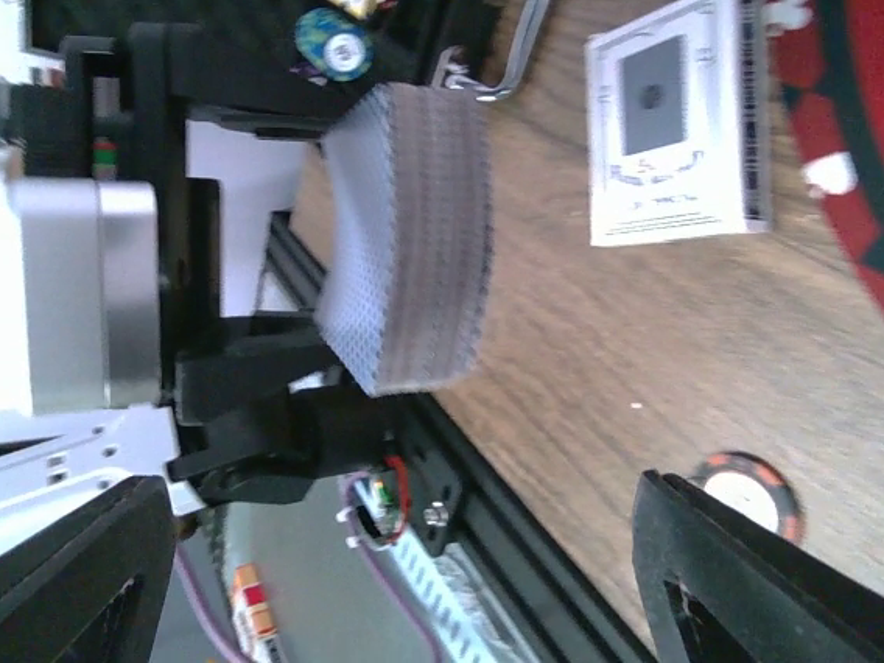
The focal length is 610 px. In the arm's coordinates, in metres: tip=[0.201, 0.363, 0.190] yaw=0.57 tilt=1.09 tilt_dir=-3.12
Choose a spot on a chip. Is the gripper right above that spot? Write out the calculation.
Chip: pixel (740, 480)
Where the gripper would land: right of the picture
Gap right in the picture ≈ -0.047 m
Gap up in the picture ≈ -0.031 m
Picture right, in the arm's axes = (cos(yaw), sin(yaw)) = (cos(0.57), sin(0.57)) = (0.842, 0.540)
Picture up, in the arm's axes = (-sin(yaw), cos(yaw)) = (-0.540, 0.842)
Move = gap right × picture right + gap up × picture up = -0.047 × (0.842, 0.540) + (-0.031) × (-0.540, 0.842) = (-0.023, -0.051) m
Goal = tip + move = (0.201, 0.363) + (-0.023, -0.051) = (0.178, 0.312) m
Length of the move = √((-0.023)² + (-0.051)²) = 0.056 m
Lined up (within 0.02 m)? 0.056 ≥ 0.02, so no
